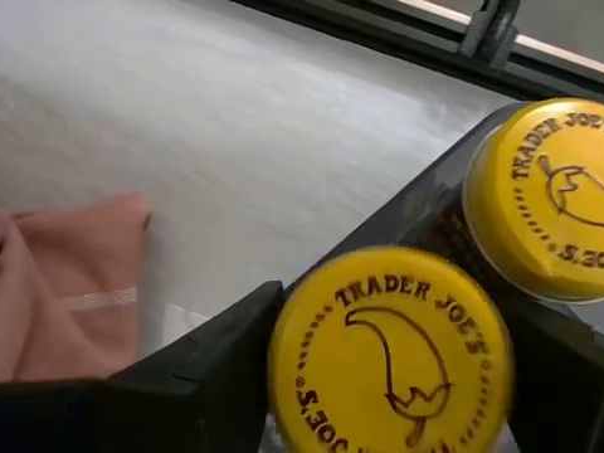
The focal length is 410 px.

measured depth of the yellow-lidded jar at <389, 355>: 72 millimetres
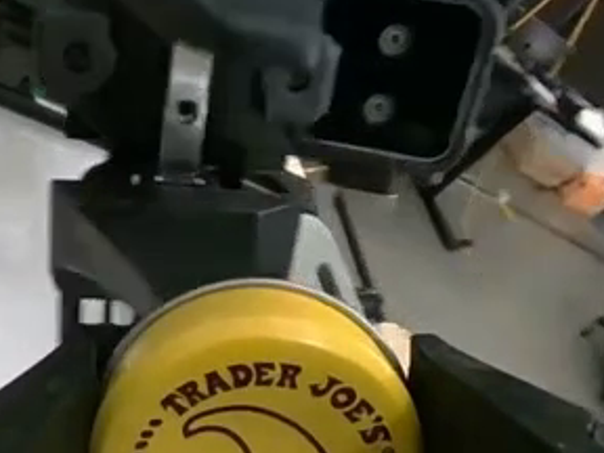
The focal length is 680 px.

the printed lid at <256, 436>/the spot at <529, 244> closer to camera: the printed lid at <256, 436>
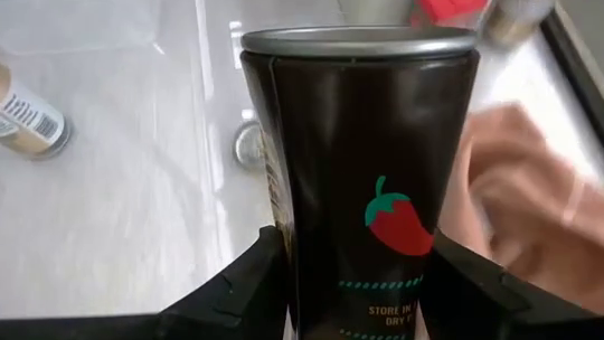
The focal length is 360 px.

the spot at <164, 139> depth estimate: 403 millimetres
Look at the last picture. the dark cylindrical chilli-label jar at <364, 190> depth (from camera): 66 millimetres
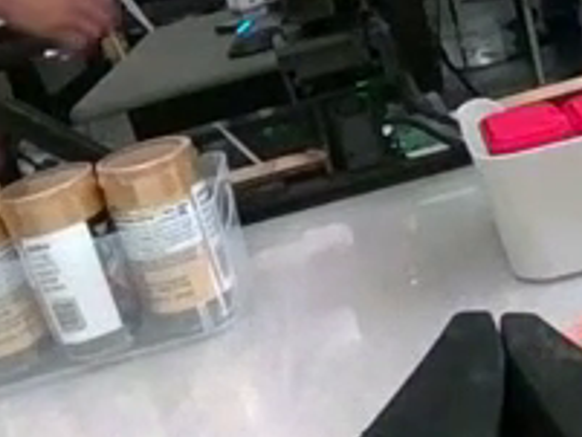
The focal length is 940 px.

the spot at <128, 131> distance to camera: 1157 millimetres
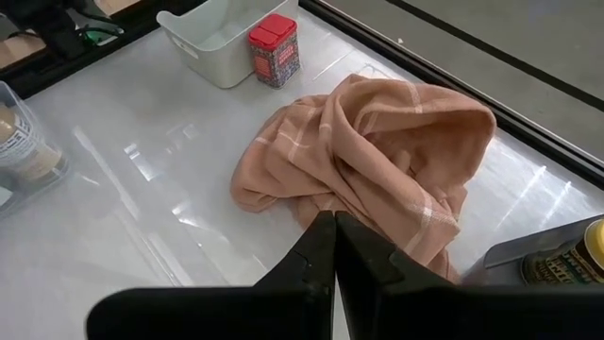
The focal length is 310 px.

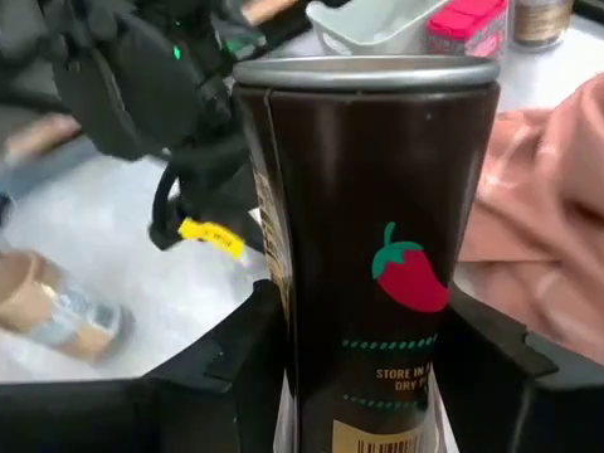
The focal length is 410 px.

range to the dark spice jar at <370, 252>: 66 millimetres
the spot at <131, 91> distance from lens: 204 millimetres
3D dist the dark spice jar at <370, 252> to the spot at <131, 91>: 182 millimetres
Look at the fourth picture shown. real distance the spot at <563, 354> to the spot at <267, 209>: 690 millimetres
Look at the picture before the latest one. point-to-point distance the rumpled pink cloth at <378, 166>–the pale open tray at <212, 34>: 440 millimetres
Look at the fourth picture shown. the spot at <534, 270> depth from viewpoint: 529 millimetres
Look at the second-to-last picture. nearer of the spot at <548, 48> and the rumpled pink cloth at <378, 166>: the rumpled pink cloth at <378, 166>
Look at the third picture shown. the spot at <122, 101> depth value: 423 millimetres
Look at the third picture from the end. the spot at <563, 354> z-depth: 89 millimetres
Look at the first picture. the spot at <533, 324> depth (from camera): 74 millimetres
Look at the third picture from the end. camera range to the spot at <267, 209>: 778 millimetres
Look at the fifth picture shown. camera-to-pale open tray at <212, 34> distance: 553 millimetres
